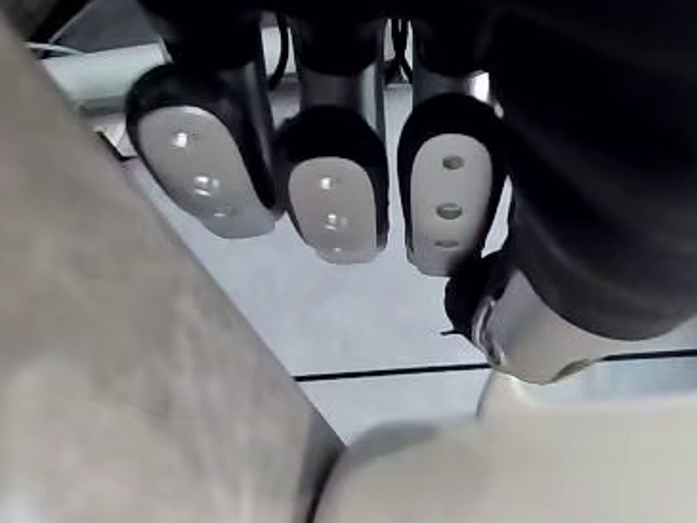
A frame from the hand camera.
- farther from lens, the spot at (x=235, y=104) or the spot at (x=84, y=191): The spot at (x=235, y=104).
- camera depth of the spot at (x=694, y=460): 4.5 in.
- the spot at (x=63, y=493) distance from lens: 2.7 in.
- distance the spot at (x=570, y=411) to the spot at (x=566, y=268): 2.7 in.
- point-to-point distance the spot at (x=84, y=191)–the spot at (x=634, y=214): 2.6 in.
- straight-line distance the spot at (x=63, y=493) to the spot at (x=235, y=104): 2.5 in.
